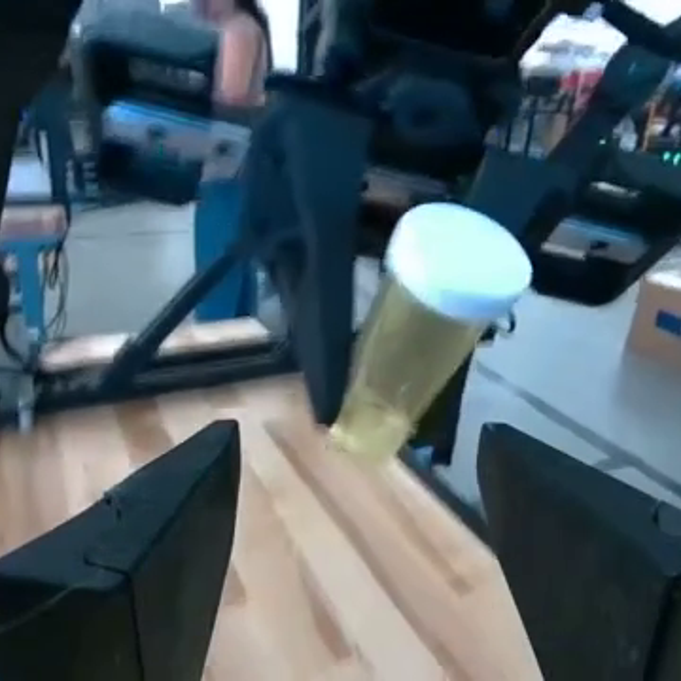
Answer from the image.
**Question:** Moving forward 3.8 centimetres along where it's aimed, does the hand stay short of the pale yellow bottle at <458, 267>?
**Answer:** No.

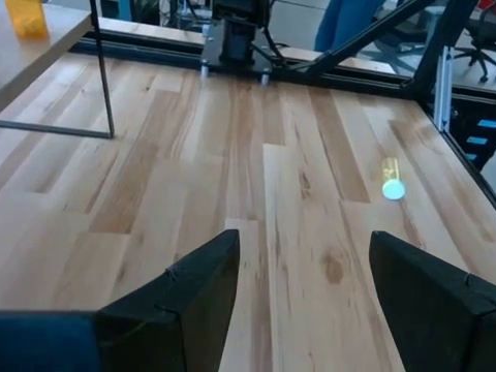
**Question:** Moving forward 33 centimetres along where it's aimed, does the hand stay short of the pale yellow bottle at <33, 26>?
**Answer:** No.

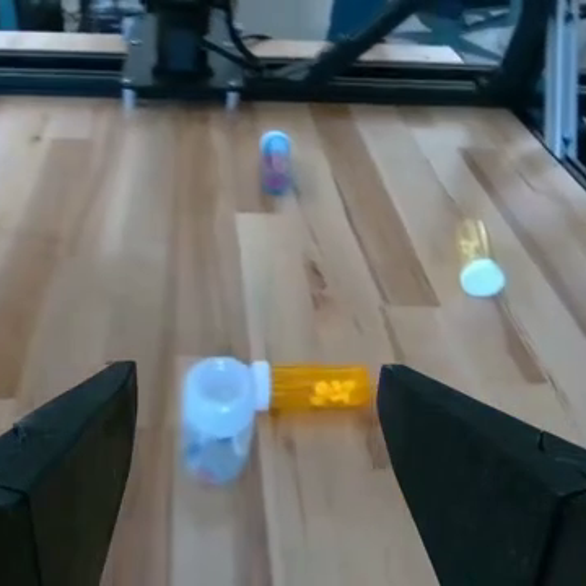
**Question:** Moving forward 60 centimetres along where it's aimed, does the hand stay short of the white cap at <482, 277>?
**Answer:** No.

